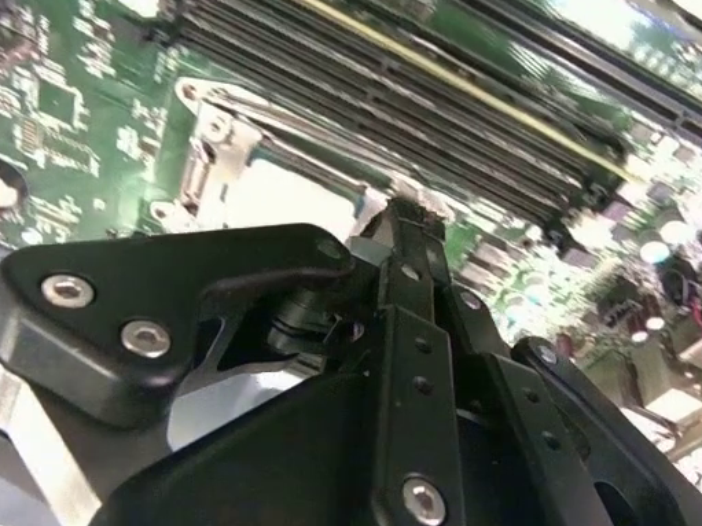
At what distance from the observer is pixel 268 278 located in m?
0.10

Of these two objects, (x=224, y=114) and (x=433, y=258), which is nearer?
(x=433, y=258)

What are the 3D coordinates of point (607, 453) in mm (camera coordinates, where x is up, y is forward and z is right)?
(-35, 97, 47)

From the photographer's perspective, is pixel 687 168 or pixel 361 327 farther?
pixel 687 168

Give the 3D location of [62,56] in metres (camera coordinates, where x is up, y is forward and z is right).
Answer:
(0.069, 0.183, -0.096)

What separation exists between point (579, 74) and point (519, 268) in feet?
0.25

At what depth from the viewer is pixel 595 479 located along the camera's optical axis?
98mm

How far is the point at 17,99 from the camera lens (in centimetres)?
19.8

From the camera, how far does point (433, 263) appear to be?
0.14m

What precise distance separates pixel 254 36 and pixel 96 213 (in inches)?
4.28

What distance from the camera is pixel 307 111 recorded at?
0.17 m

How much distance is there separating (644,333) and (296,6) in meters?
0.16

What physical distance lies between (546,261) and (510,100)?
0.06m

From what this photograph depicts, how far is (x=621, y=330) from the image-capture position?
0.21 metres

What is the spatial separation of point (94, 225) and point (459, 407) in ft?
0.61

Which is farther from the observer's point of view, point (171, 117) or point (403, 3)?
point (171, 117)

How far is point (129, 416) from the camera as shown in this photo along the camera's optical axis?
0.07m

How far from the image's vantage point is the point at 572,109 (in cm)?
15.8

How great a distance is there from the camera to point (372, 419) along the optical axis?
2.90 inches

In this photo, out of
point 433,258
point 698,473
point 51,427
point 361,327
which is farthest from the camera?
point 698,473

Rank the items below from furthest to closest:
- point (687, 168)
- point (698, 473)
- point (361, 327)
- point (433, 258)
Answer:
point (698, 473) > point (687, 168) > point (433, 258) > point (361, 327)

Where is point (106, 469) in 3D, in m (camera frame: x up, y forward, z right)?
(-0.024, 0.064, -0.029)

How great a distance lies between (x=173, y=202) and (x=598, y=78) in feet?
0.50
